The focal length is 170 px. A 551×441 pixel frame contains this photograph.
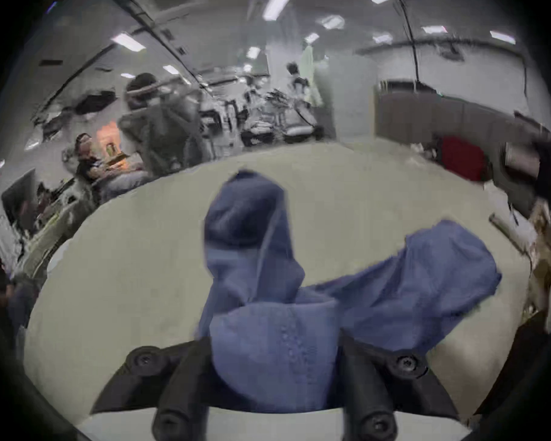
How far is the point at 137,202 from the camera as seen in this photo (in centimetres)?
61.4

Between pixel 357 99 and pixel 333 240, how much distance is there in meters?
3.40

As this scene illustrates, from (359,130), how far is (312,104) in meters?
1.07

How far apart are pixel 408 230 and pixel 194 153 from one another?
119.6cm

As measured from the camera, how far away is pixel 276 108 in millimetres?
3208

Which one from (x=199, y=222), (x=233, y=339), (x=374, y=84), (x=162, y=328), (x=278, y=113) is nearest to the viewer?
(x=233, y=339)

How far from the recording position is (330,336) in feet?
0.21

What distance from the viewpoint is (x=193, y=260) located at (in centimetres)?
28.9

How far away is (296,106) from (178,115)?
2425 millimetres

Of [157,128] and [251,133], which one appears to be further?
[251,133]

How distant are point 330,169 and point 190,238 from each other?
1.566 ft

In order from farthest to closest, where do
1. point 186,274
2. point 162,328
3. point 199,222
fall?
1. point 199,222
2. point 186,274
3. point 162,328

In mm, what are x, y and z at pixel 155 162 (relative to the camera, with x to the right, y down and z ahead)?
(-774, -371, 897)

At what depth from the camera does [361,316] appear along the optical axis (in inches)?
5.65

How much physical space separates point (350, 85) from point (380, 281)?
344.8cm

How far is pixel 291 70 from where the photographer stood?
216.9cm

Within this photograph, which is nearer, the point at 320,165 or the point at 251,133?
the point at 320,165

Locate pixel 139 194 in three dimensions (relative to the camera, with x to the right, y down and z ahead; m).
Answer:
(-0.702, -0.135, 0.705)

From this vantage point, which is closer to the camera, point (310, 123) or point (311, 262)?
point (311, 262)

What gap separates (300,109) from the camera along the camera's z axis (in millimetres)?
2555

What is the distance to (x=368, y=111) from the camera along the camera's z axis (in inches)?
100.59

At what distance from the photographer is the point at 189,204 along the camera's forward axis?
48.3 cm

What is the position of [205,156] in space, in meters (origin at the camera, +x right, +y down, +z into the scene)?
(-0.494, -0.457, 1.107)
